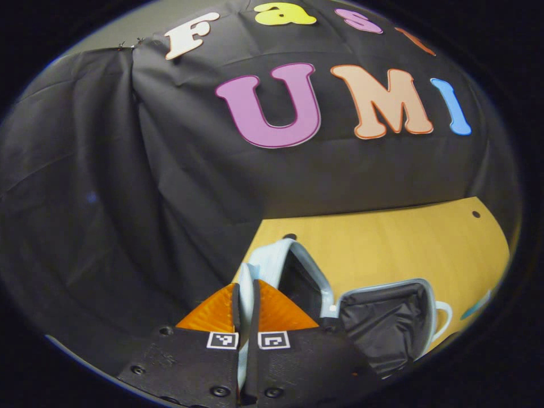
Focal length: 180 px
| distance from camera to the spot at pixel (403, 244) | 17.6 in |
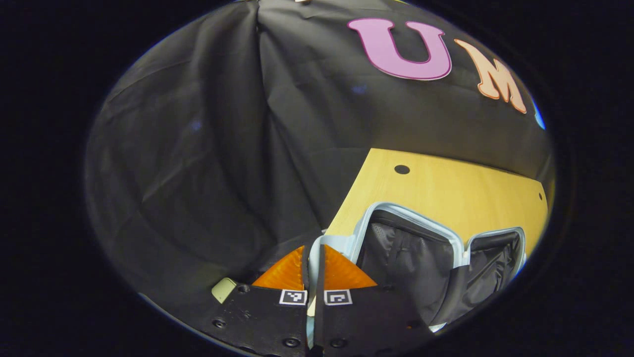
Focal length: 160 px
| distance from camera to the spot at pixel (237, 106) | 17.6 in |
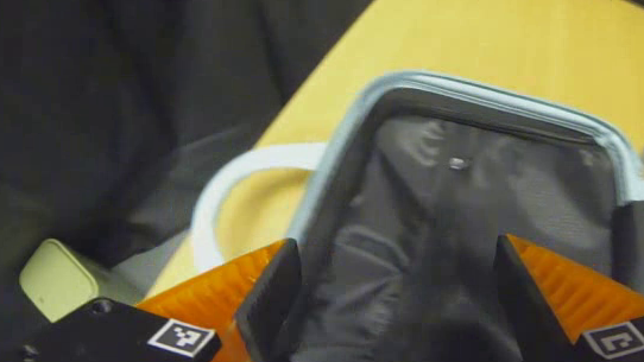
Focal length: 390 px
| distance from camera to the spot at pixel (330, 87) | 13.9 in |
